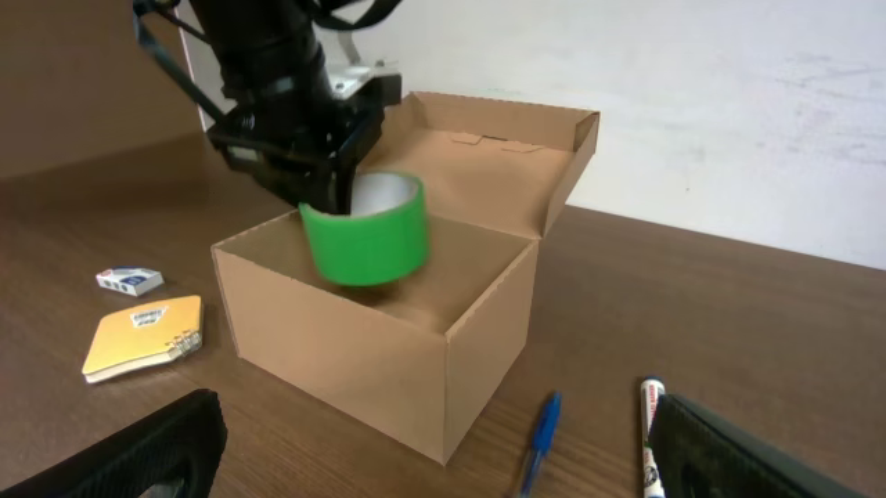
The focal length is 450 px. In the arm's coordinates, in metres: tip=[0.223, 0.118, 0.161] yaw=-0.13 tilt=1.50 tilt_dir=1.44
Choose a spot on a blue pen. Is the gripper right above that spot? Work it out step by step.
Blue pen: pixel (543, 437)
Spot straight below the gripper: below the image
Offset right in the image ~ 0.067 m
Offset up in the image ~ 0.128 m
Image right, in the arm's axes = (cos(yaw), sin(yaw)) = (cos(-0.13), sin(-0.13)) = (0.992, -0.130)
Image up, in the arm's axes = (-sin(yaw), cos(yaw)) = (0.130, 0.992)
Move = offset right * image right + offset up * image up = 0.067 * (0.992, -0.130) + 0.128 * (0.130, 0.992) = (0.083, 0.118) m
Target = tip + move = (0.223, 0.118) + (0.083, 0.118) = (0.306, 0.236) m
Length of the move = sqrt(0.083**2 + 0.118**2) = 0.144 m
Lined up (within 0.02 m)? 0.144 >= 0.02, so no
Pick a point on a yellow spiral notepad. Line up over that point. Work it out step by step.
Yellow spiral notepad: pixel (146, 334)
Spot straight below the gripper: below the image
Offset right in the image ~ -0.240 m
Offset up in the image ~ 0.218 m
Image right, in the arm's axes = (cos(yaw), sin(yaw)) = (cos(-0.13), sin(-0.13)) = (0.992, -0.130)
Image up, in the arm's axes = (-sin(yaw), cos(yaw)) = (0.130, 0.992)
Move = offset right * image right + offset up * image up = -0.240 * (0.992, -0.130) + 0.218 * (0.130, 0.992) = (-0.210, 0.247) m
Target = tip + move = (0.223, 0.118) + (-0.210, 0.247) = (0.013, 0.365) m
Length of the move = sqrt((-0.210)**2 + 0.247**2) = 0.324 m
Already lined up (within 0.02 m)? 0.324 >= 0.02, so no
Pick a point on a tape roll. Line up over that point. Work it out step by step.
Tape roll: pixel (370, 242)
Spot straight below the gripper: below the image
Offset right in the image ~ -0.046 m
Offset up in the image ~ 0.198 m
Image right, in the arm's axes = (cos(yaw), sin(yaw)) = (cos(-0.13), sin(-0.13)) = (0.992, -0.130)
Image up, in the arm's axes = (-sin(yaw), cos(yaw)) = (0.130, 0.992)
Move = offset right * image right + offset up * image up = -0.046 * (0.992, -0.130) + 0.198 * (0.130, 0.992) = (-0.020, 0.202) m
Target = tip + move = (0.223, 0.118) + (-0.020, 0.202) = (0.203, 0.320) m
Length of the move = sqrt((-0.020)**2 + 0.202**2) = 0.203 m
Already lined up (within 0.02 m)? 0.203 >= 0.02, so no
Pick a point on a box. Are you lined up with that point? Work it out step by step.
Box: pixel (402, 350)
Spot straight below the gripper: below the image
Offset right in the image ~ -0.020 m
Offset up in the image ~ 0.122 m
Image right, in the arm's axes = (cos(yaw), sin(yaw)) = (cos(-0.13), sin(-0.13)) = (0.992, -0.130)
Image up, in the arm's axes = (-sin(yaw), cos(yaw)) = (0.130, 0.992)
Move = offset right * image right + offset up * image up = -0.020 * (0.992, -0.130) + 0.122 * (0.130, 0.992) = (-0.004, 0.124) m
Target = tip + move = (0.223, 0.118) + (-0.004, 0.124) = (0.219, 0.242) m
Length of the move = sqrt((-0.004)**2 + 0.124**2) = 0.124 m
Lined up (within 0.02 m)? 0.124 >= 0.02, so no
